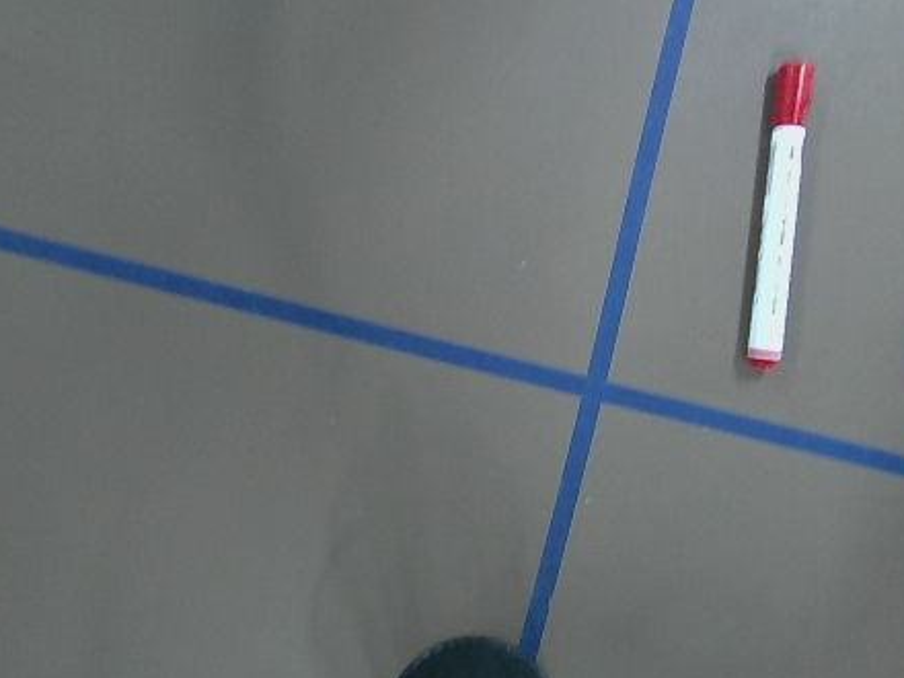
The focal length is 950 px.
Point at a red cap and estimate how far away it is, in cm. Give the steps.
Pixel: (794, 95)
Edges: (792, 123), (797, 62)
Size in pixels = √((797 − 792)² + (123 − 62)²) = 61 px
Physical size ≈ 2.9 cm
Depth = focal length × physical size ÷ size in pixels = 950 × 2.9 ÷ 61 = 45.2 cm
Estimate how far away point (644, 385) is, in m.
0.457
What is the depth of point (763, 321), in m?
0.451
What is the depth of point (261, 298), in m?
0.444
